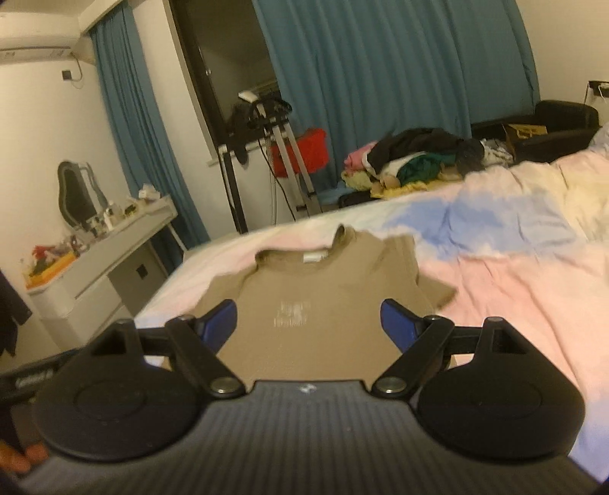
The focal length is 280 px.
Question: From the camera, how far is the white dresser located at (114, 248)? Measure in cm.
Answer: 136.8

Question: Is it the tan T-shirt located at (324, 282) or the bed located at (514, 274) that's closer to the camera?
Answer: bed

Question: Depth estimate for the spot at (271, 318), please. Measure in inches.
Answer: 19.0

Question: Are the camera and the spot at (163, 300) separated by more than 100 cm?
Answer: No

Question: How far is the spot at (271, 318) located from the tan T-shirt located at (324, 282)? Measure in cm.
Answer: 11.5

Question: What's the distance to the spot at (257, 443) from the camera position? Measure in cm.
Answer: 4.3

